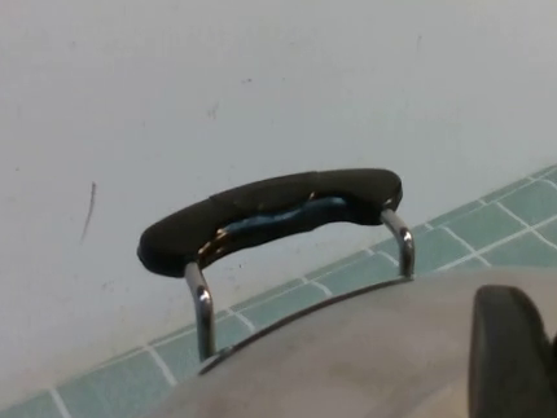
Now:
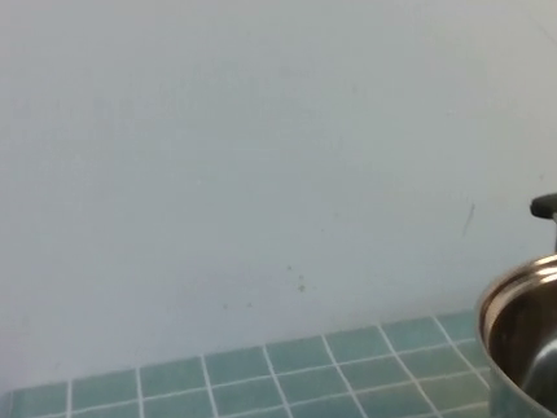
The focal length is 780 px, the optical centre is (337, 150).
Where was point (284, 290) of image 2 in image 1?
out of view
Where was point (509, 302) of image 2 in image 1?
out of view
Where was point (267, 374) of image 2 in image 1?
out of view
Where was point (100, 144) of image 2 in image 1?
out of view
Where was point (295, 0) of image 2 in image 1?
out of view
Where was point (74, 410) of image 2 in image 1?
out of view
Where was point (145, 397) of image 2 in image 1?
out of view
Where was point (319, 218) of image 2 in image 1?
out of view
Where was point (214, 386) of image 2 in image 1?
out of view
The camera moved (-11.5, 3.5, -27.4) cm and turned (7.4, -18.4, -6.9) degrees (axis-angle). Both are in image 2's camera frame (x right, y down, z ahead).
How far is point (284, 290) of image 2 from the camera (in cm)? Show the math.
Match in image 1: out of view, so can't triangulate
Depth ≈ 64.6 cm
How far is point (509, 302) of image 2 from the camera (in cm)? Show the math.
Match in image 1: out of view, so can't triangulate
Depth ≈ 44.7 cm
